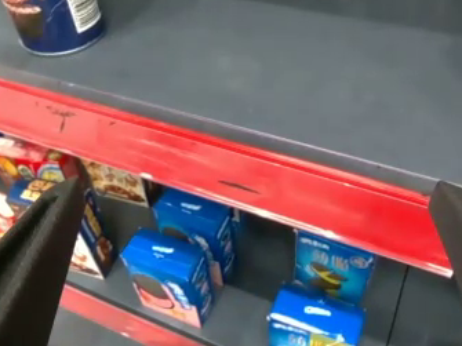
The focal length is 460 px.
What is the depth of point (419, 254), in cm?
24.6
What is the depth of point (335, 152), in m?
0.25
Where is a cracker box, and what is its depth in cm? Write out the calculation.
Position in the image: (167, 263)
Edges: (121, 255), (213, 293)
Size in the image = sqrt((213 - 121)^2 + (293 - 255)^2) = 100 px
Real size ≈ 12.8 cm
Distance from the camera = focal length * real size / size in the image = 460 * 12.8 / 100 = 58.9 cm
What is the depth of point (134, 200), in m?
0.73
